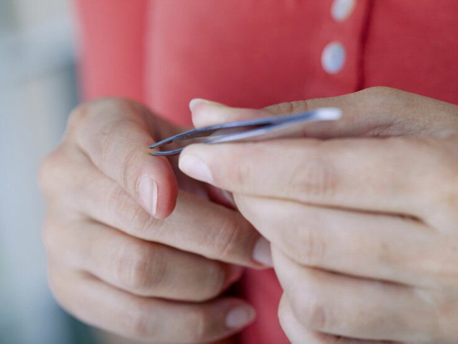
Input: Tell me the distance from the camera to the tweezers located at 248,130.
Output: It's roughly 23.1 centimetres from the lens.
